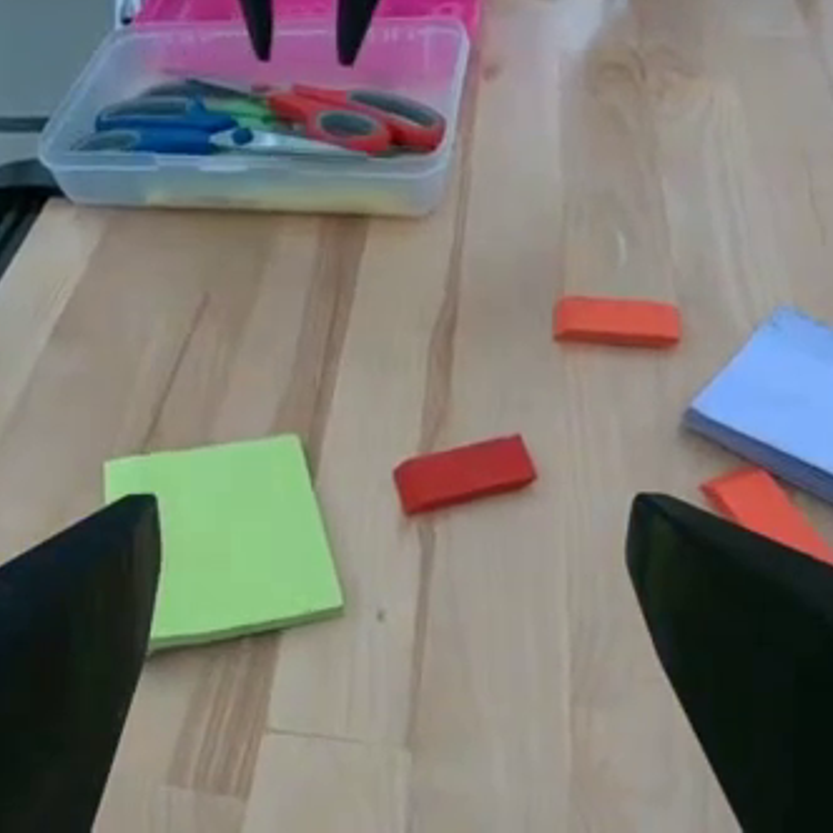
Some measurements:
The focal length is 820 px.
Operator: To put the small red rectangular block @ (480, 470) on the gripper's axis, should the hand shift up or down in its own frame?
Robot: Down.
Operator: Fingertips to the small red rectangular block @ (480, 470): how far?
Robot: About 19.7 cm.
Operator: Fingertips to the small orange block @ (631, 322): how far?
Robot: About 26.0 cm.
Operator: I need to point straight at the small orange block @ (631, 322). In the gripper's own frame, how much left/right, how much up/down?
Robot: 12.0 cm right and 3.7 cm down.
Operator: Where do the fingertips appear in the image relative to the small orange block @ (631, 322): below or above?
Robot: Below.
